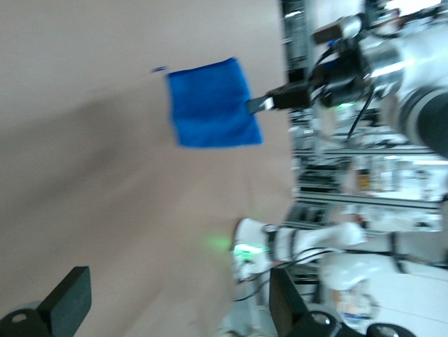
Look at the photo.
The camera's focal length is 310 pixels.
<question>Using the camera on the wrist, should the hand be nudged up or down to point right at the towel at <213, 114>?</question>
<answer>Up from the camera's view.</answer>
<question>From where this photo was taken, how far away is the towel at <213, 114>?</question>
<answer>0.493m, roughly.</answer>
<question>Is the towel at <213, 114> rightward of where the gripper currently is?</question>
<answer>Yes.</answer>
